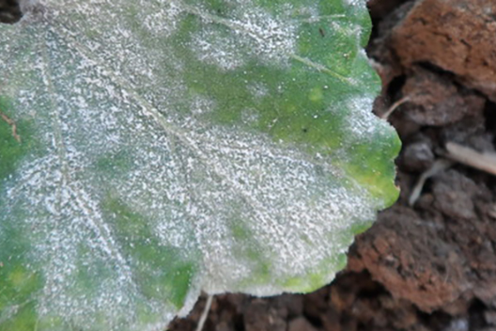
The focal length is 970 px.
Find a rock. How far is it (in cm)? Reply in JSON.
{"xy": [413, 260], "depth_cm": 16.4}
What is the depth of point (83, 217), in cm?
14.2
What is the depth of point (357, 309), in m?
0.173
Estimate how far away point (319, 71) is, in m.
0.144
